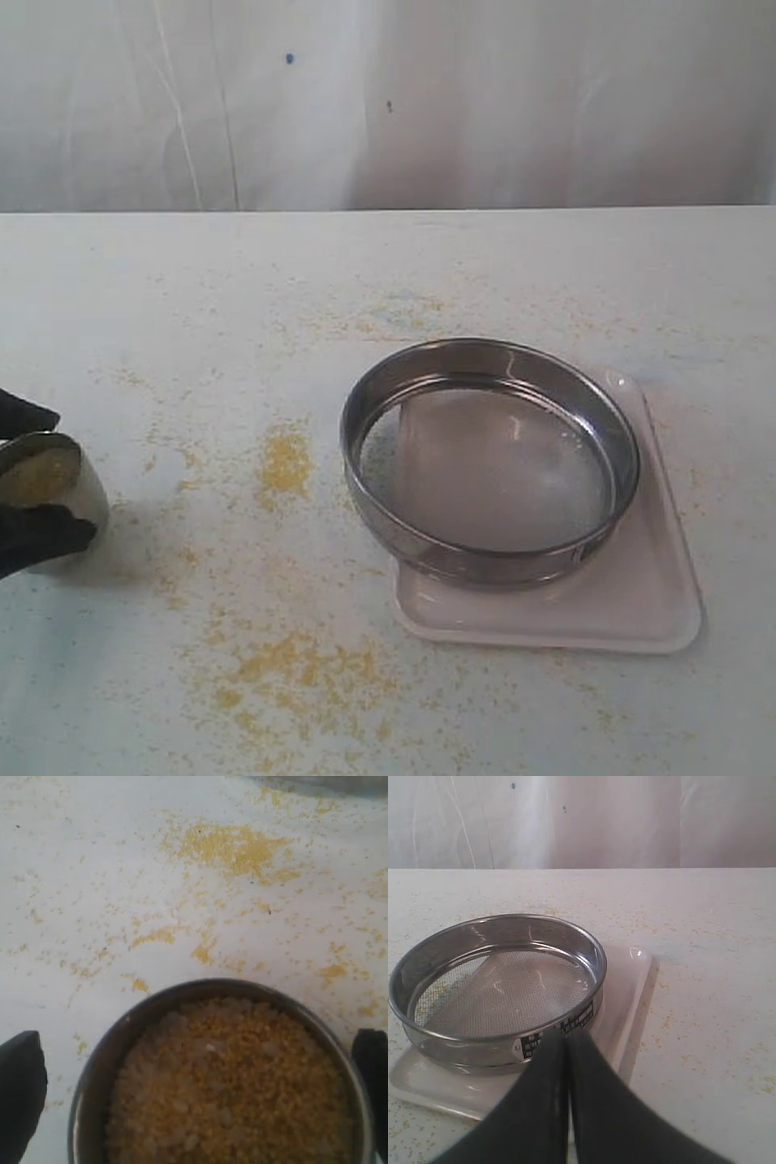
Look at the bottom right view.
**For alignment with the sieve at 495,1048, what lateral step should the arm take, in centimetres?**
4.8 cm to the left.

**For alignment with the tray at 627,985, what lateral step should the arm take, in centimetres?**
7.6 cm to the right.

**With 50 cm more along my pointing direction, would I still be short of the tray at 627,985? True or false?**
False.

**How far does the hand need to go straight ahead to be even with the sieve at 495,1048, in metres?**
0.163 m.

